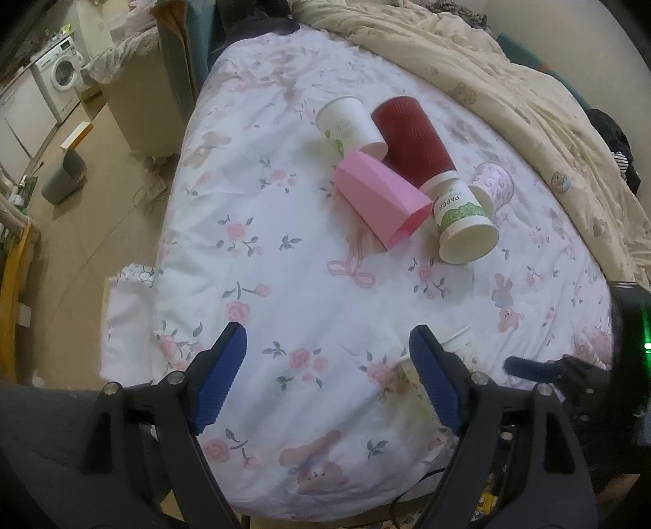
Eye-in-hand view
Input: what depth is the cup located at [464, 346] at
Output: Close to 163 millimeters.
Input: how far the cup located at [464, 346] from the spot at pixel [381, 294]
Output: Close to 96 millimeters.
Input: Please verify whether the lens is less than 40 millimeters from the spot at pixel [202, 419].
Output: No.
